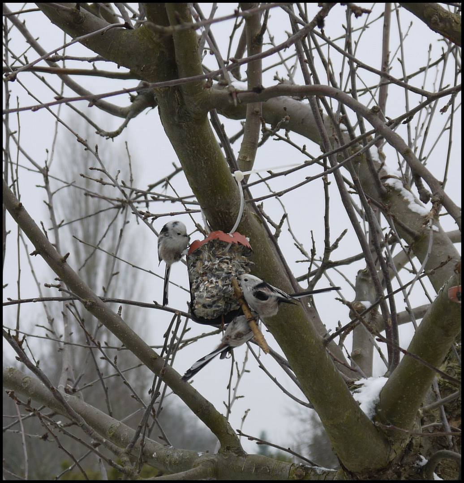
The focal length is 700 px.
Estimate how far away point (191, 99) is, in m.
0.903
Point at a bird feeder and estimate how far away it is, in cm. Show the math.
Position in the image: (216, 275)
Edge pixels: (207, 324), (224, 233)
Span in the image = sqrt((224 - 207)**2 + (324 - 233)**2) = 93 px
Physical span ~ 13.3 cm
Distance = focal length * physical span / span in the image = 700 * 13.3 / 93 = 100.1 cm
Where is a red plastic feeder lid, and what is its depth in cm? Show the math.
Position in the image: (222, 237)
Edge pixels: (190, 243), (246, 237)
Span in the image = sqrt((246 - 190)**2 + (243 - 237)**2) = 56 px
Physical span ~ 7.8 cm
Distance = focal length * physical span / span in the image = 700 * 7.8 / 56 = 97.5 cm
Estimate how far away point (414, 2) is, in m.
0.845
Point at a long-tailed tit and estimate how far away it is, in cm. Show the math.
Position in the image: (269, 294)
Edge pixels: (242, 290), (338, 289)
Span in the image = sqrt((338 - 242)**2 + (290 - 289)**2) = 96 px
Physical span ~ 12.8 cm
Distance = focal length * physical span / span in the image = 700 * 12.8 / 96 = 93.3 cm
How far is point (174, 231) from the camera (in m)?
1.080
